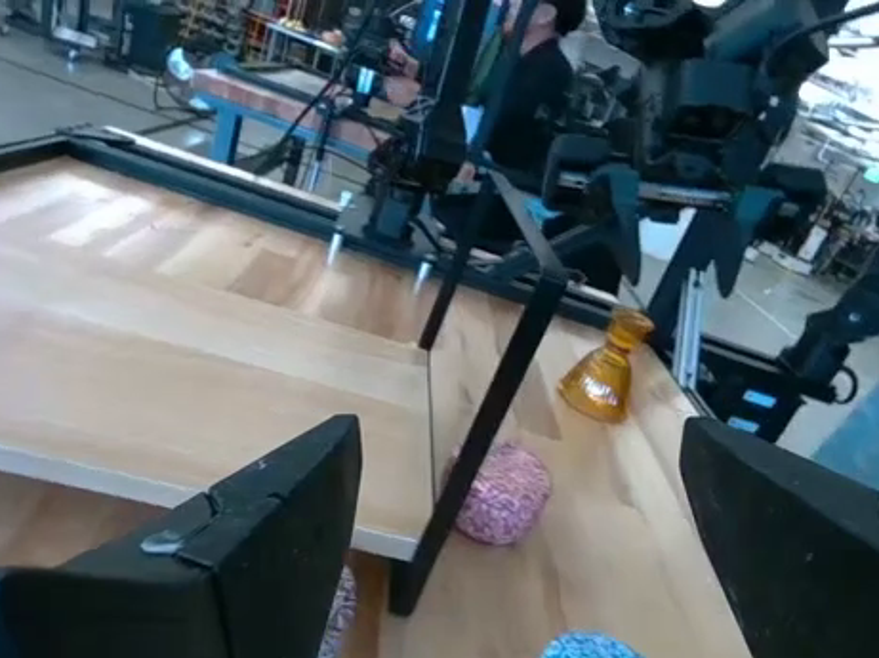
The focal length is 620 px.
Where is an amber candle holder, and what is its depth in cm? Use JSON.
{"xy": [597, 384], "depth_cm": 56.5}
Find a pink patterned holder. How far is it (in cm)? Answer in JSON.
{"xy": [511, 487], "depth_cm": 34.3}
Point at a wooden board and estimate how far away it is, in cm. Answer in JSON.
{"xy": [88, 374], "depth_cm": 28.7}
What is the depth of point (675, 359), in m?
0.753
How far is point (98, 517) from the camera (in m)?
0.279
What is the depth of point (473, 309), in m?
0.729
